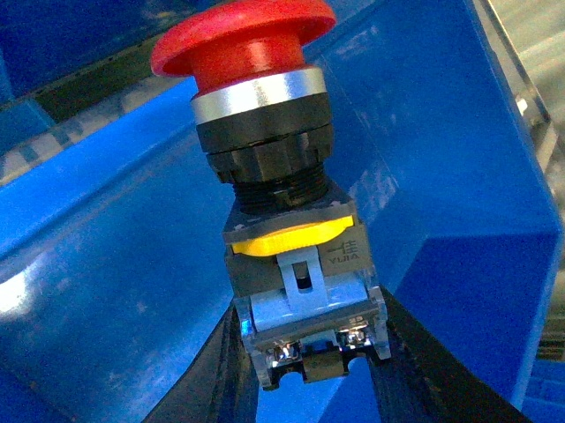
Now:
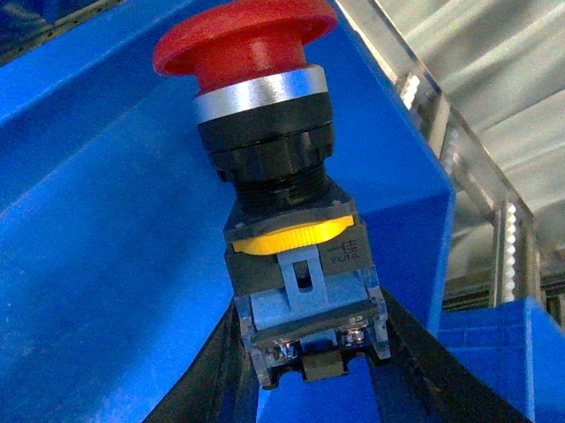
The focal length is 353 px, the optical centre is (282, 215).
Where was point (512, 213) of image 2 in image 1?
out of view
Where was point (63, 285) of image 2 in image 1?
[178, 254]
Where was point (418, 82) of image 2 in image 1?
[526, 106]
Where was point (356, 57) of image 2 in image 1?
[491, 78]
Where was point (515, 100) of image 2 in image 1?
out of view
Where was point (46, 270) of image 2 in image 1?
[167, 238]
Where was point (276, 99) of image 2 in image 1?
moved
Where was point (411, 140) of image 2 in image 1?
[529, 172]
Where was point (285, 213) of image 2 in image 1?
moved
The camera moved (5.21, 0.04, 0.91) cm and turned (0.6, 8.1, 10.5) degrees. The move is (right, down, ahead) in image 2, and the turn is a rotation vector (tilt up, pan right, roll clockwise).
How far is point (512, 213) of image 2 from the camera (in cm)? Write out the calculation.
Match in image 1: out of view, so can't triangulate
Estimated depth ≈ 93.7 cm
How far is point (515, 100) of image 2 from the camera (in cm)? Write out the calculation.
Match in image 1: out of view, so can't triangulate
Estimated depth ≈ 87.3 cm
